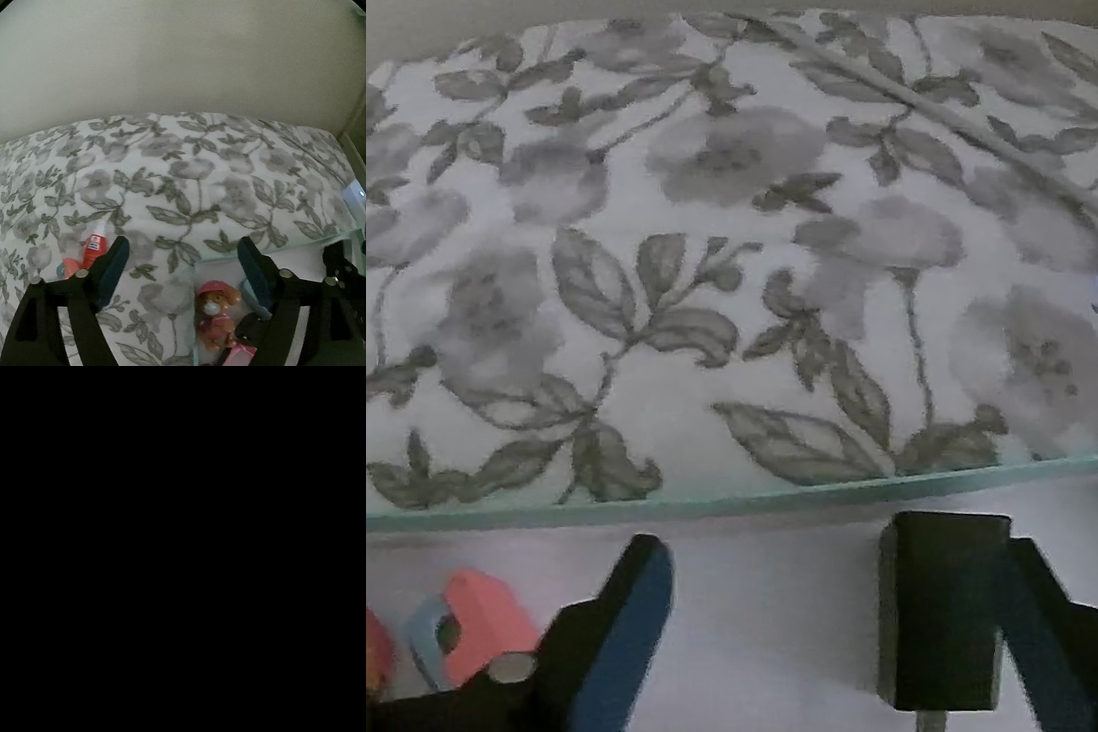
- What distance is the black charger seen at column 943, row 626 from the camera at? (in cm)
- 13.2 cm.
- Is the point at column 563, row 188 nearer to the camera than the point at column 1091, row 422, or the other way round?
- The point at column 1091, row 422.
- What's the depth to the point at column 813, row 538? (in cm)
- 18.1 cm.
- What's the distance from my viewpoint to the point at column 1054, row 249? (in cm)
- 22.4 cm.
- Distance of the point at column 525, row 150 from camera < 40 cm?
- Yes.
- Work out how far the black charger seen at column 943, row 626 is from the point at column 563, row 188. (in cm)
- 22.4 cm.
